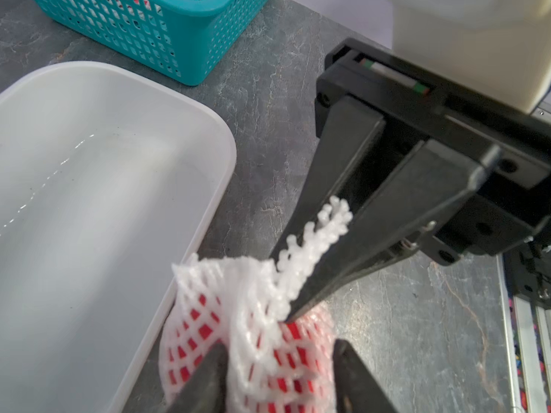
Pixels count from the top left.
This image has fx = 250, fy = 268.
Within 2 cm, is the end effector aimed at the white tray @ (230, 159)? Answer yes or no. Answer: no
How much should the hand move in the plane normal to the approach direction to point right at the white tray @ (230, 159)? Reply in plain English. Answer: The sideways and vertical offset from the gripper's axis to the white tray @ (230, 159) is 3.5 cm left and 3.5 cm up.
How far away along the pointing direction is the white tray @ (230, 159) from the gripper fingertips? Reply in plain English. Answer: Counting only the direction the gripper points, the white tray @ (230, 159) is ahead of the jaw tips by 13.1 cm.
